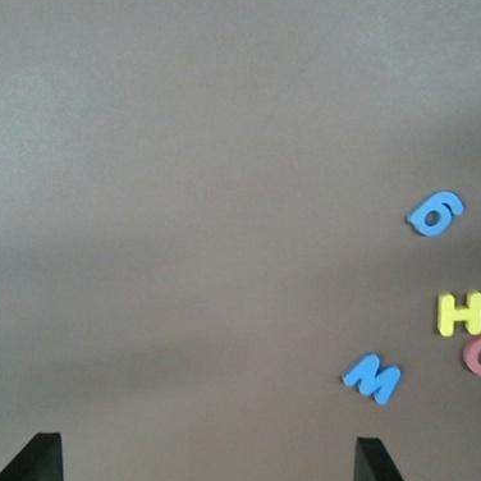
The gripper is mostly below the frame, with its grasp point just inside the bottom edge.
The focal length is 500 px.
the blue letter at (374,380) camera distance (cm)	37.6
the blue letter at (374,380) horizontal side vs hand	right
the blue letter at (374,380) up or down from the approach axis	down
